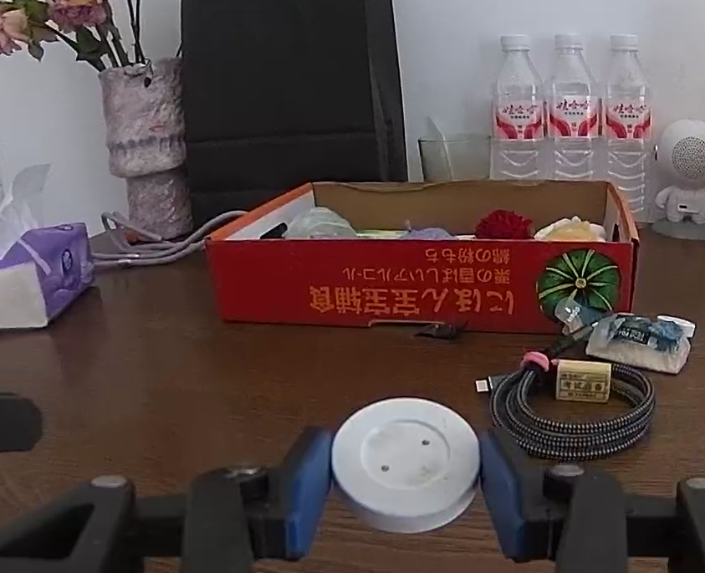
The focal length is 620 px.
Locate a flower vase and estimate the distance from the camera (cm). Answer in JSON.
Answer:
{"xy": [145, 136], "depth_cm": 75.7}

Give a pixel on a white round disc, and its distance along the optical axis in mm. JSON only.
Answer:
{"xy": [405, 467], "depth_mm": 127}

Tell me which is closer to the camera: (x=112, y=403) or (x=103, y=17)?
(x=112, y=403)

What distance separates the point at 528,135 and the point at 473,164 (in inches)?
3.12

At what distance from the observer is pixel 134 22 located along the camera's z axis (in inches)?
27.36

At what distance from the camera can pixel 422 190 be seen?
0.648 meters

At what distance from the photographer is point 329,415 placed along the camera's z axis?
1.174ft

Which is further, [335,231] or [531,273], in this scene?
[335,231]

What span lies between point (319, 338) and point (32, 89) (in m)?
0.804

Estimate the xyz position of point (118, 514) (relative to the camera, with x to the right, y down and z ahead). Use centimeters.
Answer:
(-3.4, 3.2, 8.0)

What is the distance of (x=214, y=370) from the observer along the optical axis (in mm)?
429

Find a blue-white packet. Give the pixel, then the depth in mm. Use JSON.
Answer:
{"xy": [643, 341], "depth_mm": 367}

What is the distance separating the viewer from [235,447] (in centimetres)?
33.4

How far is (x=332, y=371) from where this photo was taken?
1.346 ft

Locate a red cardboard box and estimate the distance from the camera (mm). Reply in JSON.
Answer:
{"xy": [388, 291], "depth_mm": 453}

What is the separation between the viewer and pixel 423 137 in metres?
0.764

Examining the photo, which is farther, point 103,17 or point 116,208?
point 116,208

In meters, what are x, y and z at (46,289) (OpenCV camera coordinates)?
(-0.287, 0.002, 0.533)

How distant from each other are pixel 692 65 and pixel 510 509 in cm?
71.1

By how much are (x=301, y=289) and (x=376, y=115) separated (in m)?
0.274

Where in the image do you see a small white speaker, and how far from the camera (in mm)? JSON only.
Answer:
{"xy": [689, 178], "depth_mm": 610}

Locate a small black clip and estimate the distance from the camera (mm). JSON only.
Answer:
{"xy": [442, 333], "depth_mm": 439}

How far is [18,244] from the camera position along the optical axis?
54.4cm
